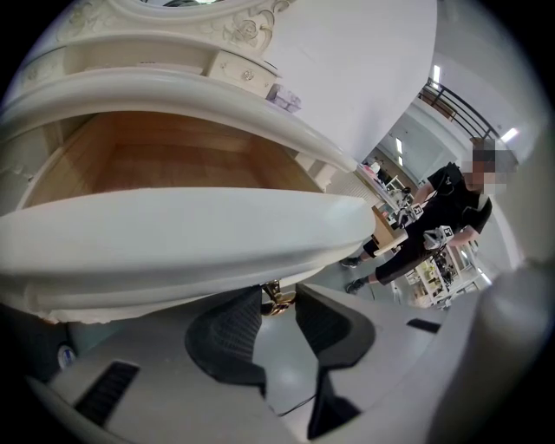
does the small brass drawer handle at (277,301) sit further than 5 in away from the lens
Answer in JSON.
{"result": false}
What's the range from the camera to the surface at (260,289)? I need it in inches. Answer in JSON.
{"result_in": 3.7}
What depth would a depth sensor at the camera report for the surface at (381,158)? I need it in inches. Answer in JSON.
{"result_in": 184.5}
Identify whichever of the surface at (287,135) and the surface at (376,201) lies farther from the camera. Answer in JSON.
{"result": "surface at (376,201)"}
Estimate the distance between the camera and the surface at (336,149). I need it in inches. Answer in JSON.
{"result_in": 7.1}
